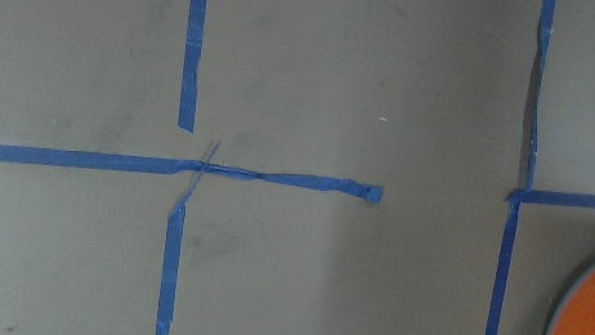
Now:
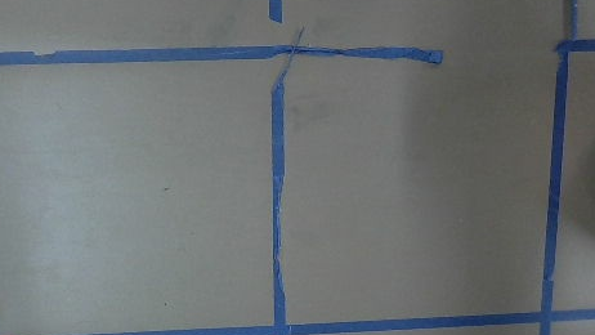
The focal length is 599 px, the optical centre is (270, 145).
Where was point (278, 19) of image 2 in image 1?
[189, 128]
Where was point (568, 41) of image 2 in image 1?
[521, 191]
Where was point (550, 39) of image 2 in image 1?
[502, 186]
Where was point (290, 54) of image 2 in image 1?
[198, 172]
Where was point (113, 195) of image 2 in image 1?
out of view
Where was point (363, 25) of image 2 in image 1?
[293, 146]
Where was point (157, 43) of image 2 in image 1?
[22, 138]
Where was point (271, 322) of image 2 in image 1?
out of view
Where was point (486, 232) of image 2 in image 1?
out of view
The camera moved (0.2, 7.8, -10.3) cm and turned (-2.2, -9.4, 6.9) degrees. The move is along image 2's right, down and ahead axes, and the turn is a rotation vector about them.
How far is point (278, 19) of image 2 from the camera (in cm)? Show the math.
Same point in image 1: (189, 128)
Lens distortion: small
With the camera's turn undone = (189, 128) rotated by (2.2, 9.4, -6.9) degrees = (285, 109)
Parallax in y = 109 − 19 = 90 px
Pixels from centre = 109 − 145 = -36 px
Depth = (focal length × move down − pixels from centre × move ahead) ÷ parallax = (599 × 7.8 − (-36) × (-10.3)) ÷ 90 = (4672.2 − 370.8) ÷ 90 = 4301.4 ÷ 90 = 47.8 cm
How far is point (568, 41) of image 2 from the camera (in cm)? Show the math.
Same point in image 1: (521, 191)
Lens distortion: small
With the camera's turn undone = (521, 191) rotated by (2.2, 9.4, -6.9) degrees = (648, 132)
Parallax in y = 132 − 41 = 91 px
Pixels from centre = 132 − 145 = -13 px
Depth = (focal length × move down − pixels from centre × move ahead) ÷ parallax = (599 × 7.8 − (-13) × (-10.3)) ÷ 91 = (4672.2 − 133.9) ÷ 91 = 4538.3 ÷ 91 = 49.9 cm
